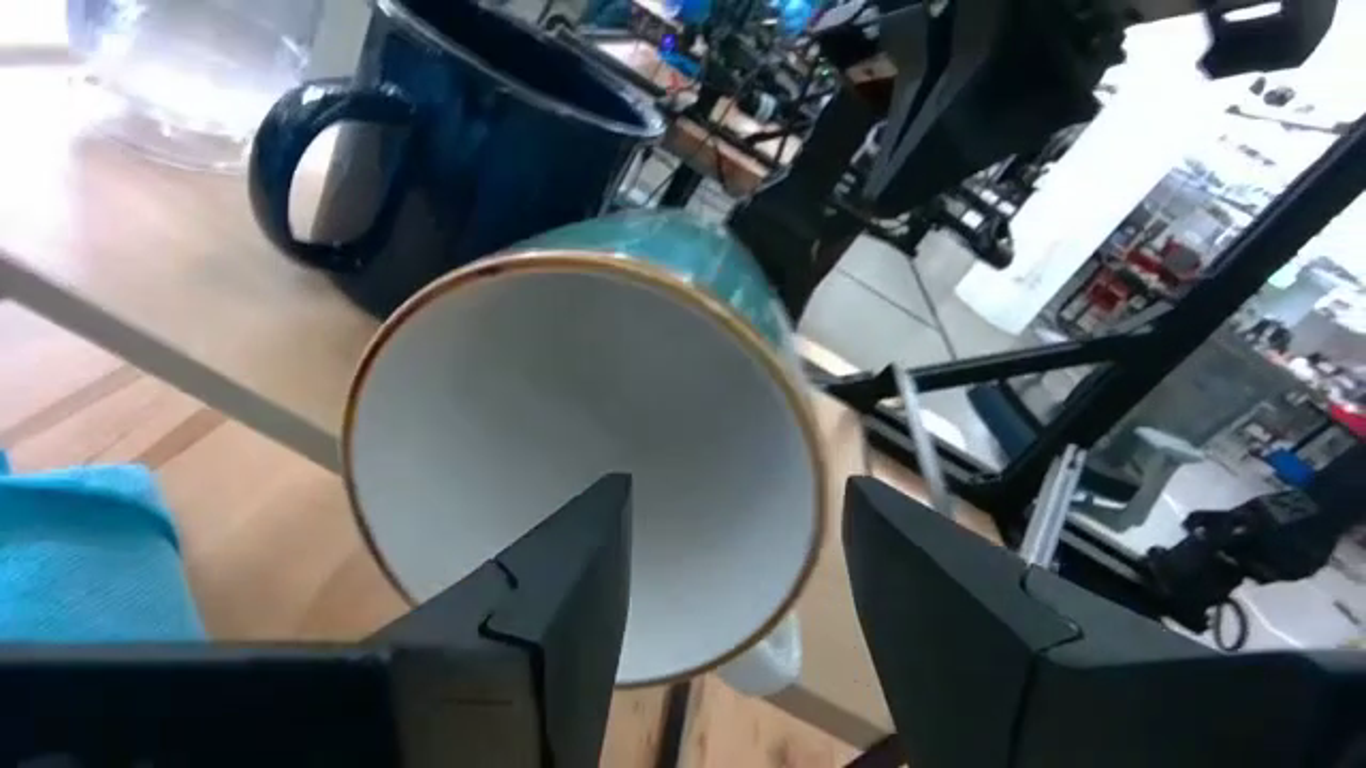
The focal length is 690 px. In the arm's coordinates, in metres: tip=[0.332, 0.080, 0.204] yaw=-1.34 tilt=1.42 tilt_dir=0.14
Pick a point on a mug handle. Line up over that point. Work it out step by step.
Mug handle: at (325, 103)
Going straight down, the gripper lands at: (564, 759)
Error right in the image ~ -0.112 m
Error up in the image ~ 0.100 m
Image right, in the arm's axes = (cos(yaw), sin(yaw)) = (cos(-1.34), sin(-1.34)) = (0.229, -0.973)
Image up, in the arm's axes = (-sin(yaw), cos(yaw)) = (0.973, 0.229)
Move = error right * image right + error up * image up = -0.112 * (0.229, -0.973) + 0.100 * (0.973, 0.229) = (0.072, 0.132) m
Target = tip + move = (0.332, 0.080) + (0.072, 0.132) = (0.404, 0.212) m
Distance to move = sqrt(0.072**2 + 0.132**2) = 0.150 m
Already lined up (within 0.02 m)? 0.150 >= 0.02, so no
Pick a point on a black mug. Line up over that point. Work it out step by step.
Black mug: at (491, 137)
Going straight down, the gripper lands at: (564, 759)
Error right in the image ~ -0.074 m
Error up in the image ~ 0.112 m
Image right, in the arm's axes = (cos(yaw), sin(yaw)) = (cos(-1.34), sin(-1.34)) = (0.229, -0.973)
Image up, in the arm's axes = (-sin(yaw), cos(yaw)) = (0.973, 0.229)
Move = error right * image right + error up * image up = -0.074 * (0.229, -0.973) + 0.112 * (0.973, 0.229) = (0.092, 0.098) m
Target = tip + move = (0.332, 0.080) + (0.092, 0.098) = (0.424, 0.178) m
Distance to move = sqrt(0.092**2 + 0.098**2) = 0.134 m
Already lined up (within 0.02 m)? 0.134 >= 0.02, so no
